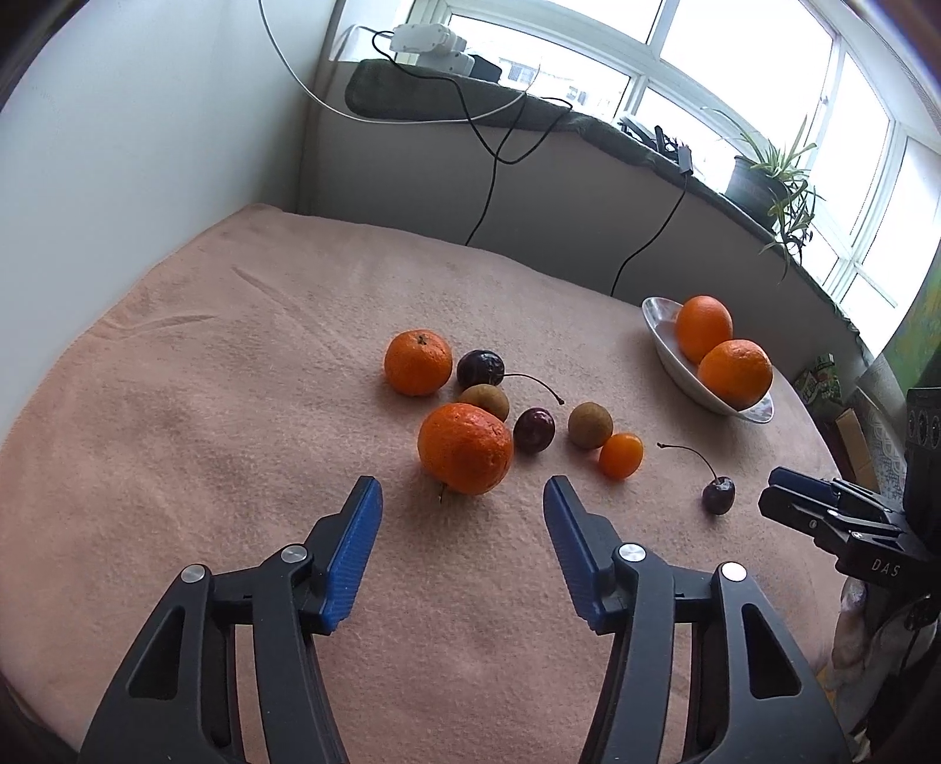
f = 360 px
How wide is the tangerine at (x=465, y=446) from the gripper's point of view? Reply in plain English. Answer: Somewhere near 40 mm.
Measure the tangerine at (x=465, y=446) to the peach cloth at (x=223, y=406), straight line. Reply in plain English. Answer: It's about 122 mm.
